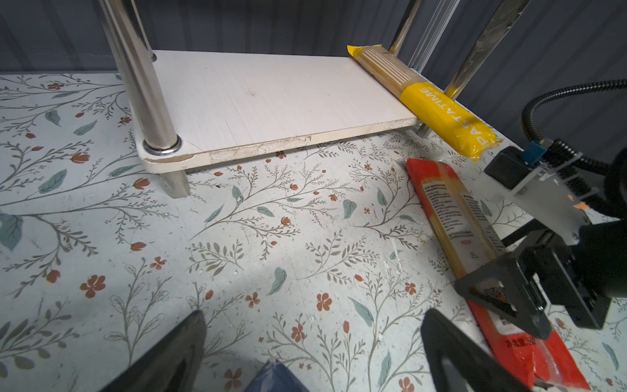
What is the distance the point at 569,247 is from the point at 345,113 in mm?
266

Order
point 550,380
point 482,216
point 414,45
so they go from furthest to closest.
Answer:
1. point 414,45
2. point 482,216
3. point 550,380

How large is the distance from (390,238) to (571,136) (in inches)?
23.29

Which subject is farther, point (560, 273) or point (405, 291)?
point (405, 291)

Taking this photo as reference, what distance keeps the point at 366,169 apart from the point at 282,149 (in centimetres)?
15.7

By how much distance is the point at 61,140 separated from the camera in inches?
10.01

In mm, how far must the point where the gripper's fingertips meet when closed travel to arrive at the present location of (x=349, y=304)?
143

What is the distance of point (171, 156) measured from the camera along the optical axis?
19.8 cm

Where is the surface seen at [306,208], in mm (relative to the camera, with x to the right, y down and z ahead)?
(-9, 15, 282)

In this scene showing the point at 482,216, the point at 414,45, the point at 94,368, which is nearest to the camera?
the point at 94,368

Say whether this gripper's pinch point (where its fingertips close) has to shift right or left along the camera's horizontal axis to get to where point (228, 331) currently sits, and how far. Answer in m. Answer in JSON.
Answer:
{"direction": "left", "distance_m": 0.072}

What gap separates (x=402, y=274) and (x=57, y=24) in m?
0.575

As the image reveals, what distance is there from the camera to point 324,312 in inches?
8.37

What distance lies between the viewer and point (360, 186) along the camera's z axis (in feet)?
1.081

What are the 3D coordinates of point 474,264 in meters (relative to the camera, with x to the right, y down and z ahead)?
(0.195, 0.077, 0.267)

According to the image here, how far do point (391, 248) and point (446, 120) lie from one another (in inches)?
8.23

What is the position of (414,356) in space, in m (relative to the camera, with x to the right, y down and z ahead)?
(0.096, 0.142, 0.209)

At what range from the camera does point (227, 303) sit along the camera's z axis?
197mm

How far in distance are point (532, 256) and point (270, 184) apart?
278 mm

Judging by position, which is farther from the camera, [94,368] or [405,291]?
[405,291]

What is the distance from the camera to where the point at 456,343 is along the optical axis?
74 mm

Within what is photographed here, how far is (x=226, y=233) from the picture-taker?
237 millimetres

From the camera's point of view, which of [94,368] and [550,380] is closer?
[94,368]

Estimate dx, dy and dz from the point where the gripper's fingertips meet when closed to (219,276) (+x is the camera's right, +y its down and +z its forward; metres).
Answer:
(-0.089, 0.021, 0.115)

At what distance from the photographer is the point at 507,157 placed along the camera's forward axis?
8.43 inches

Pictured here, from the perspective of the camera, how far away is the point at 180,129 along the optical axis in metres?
0.219

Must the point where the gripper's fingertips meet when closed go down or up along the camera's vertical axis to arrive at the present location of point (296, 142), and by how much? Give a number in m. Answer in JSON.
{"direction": "up", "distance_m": 0.110}
